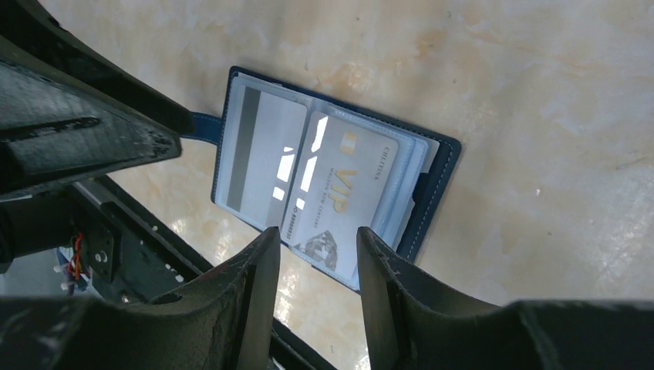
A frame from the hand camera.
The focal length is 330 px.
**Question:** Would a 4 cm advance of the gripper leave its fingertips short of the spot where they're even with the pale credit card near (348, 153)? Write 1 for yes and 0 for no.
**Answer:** 1

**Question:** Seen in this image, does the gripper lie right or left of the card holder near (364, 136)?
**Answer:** left

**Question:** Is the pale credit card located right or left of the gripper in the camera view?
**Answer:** right

